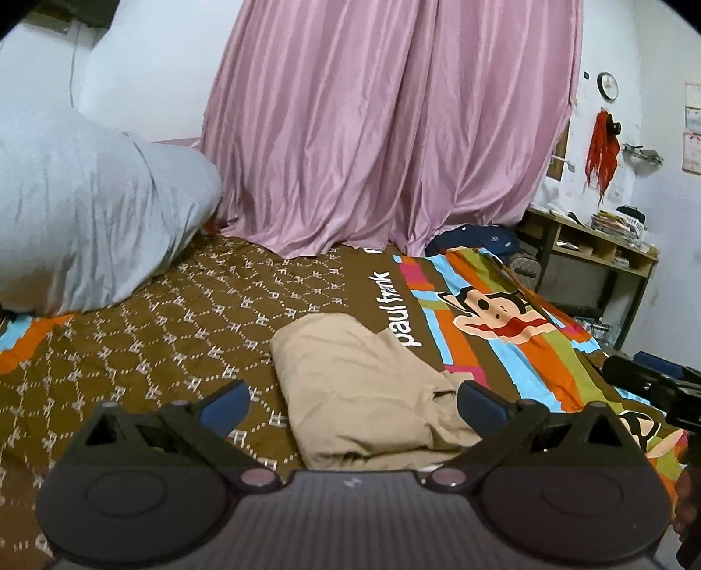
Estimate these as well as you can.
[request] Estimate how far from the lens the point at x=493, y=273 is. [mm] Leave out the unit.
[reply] 1095
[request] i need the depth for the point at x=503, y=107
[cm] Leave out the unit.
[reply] 124.6
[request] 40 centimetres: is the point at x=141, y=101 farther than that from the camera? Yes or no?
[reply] Yes.
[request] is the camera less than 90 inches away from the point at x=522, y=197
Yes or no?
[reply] Yes.
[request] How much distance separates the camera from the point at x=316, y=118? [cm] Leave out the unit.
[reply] 106.2
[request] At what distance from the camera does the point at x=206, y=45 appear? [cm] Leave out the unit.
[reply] 100.3
